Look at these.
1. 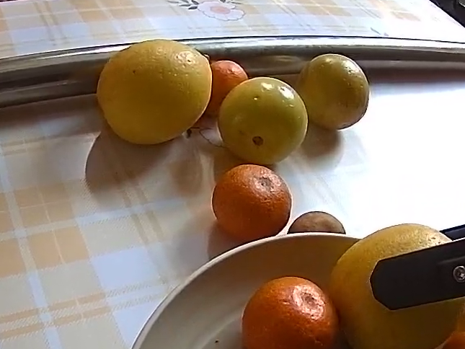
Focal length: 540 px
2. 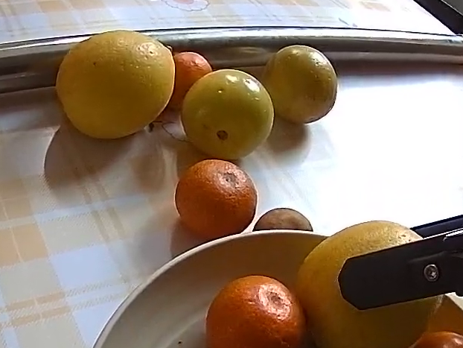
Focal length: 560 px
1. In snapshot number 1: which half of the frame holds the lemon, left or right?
left
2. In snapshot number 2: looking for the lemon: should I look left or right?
left
